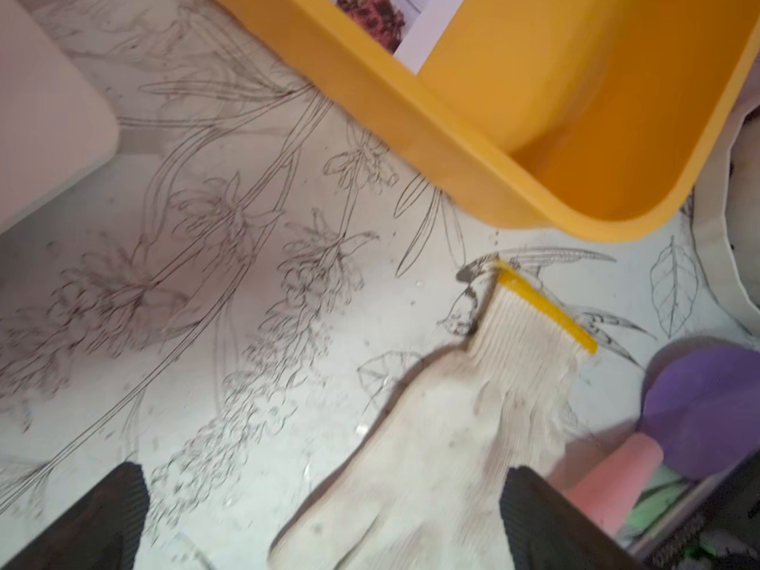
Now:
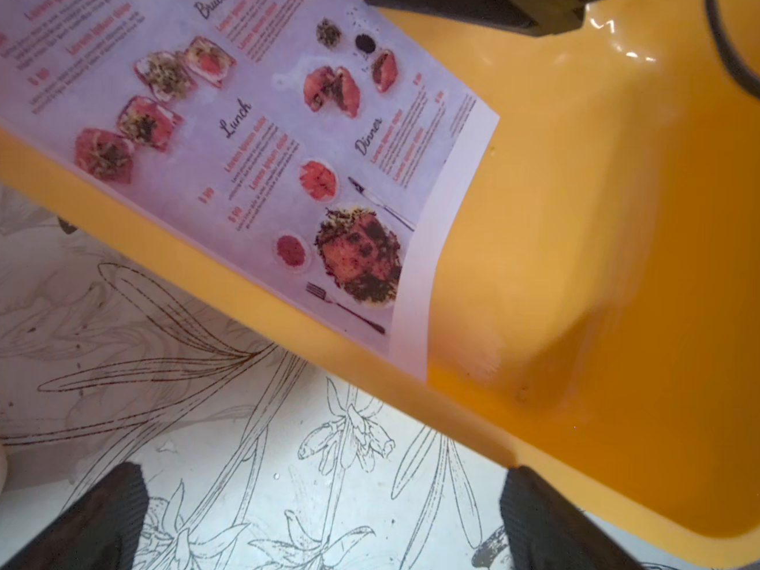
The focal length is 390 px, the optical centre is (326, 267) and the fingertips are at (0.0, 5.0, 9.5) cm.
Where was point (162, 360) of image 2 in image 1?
[224, 84]
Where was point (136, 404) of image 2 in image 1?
[205, 112]
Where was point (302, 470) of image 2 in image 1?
[326, 182]
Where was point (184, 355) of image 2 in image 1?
[240, 83]
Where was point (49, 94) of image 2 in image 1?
out of view
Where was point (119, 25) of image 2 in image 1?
out of view
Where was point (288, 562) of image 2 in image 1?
[314, 244]
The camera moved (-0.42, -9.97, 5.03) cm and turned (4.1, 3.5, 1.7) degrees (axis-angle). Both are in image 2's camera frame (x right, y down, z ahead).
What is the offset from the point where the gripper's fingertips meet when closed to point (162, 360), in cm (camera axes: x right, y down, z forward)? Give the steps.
Match in image 1: (224, 84)
Lens distortion: small, but non-square pixels can throw off triangulation
Depth ≈ 14.1 cm
Right of the camera ≈ -5.9 cm
Down from the camera ≈ 3.2 cm
From the fingertips = (right, down, depth) − fingertips = (-5.9, 3.2, 14.1) − (0.0, 5.0, 9.5) = (-5.9, -1.8, 4.6) cm
Would the fingertips close on that exact spot? no
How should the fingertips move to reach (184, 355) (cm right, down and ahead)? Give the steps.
Match in image 1: (240, 83)
Lens distortion: small, but non-square pixels can throw off triangulation
Depth ≈ 14.3 cm
Right of the camera ≈ -5.2 cm
Down from the camera ≈ 3.0 cm
From the fingertips = (right, down, depth) − fingertips = (-5.2, 3.0, 14.3) − (0.0, 5.0, 9.5) = (-5.2, -2.0, 4.8) cm
Would the fingertips close on that exact spot? no
